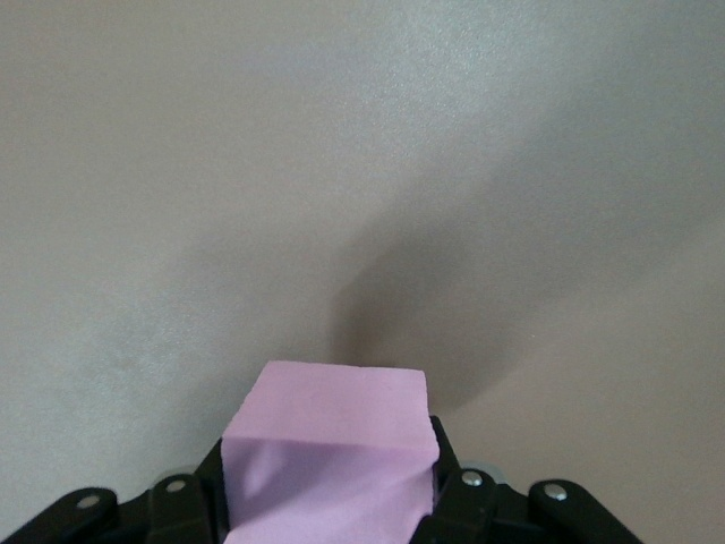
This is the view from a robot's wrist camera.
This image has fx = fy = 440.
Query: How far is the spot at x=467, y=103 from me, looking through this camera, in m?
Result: Maybe 0.196 metres.
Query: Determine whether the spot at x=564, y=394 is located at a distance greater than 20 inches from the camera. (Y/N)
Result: N
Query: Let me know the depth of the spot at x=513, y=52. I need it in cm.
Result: Close to 19.1 centimetres.
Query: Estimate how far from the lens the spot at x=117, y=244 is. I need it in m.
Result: Roughly 0.208 metres.
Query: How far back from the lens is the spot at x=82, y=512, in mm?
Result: About 99 millimetres.
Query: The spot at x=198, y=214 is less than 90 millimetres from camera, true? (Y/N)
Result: N
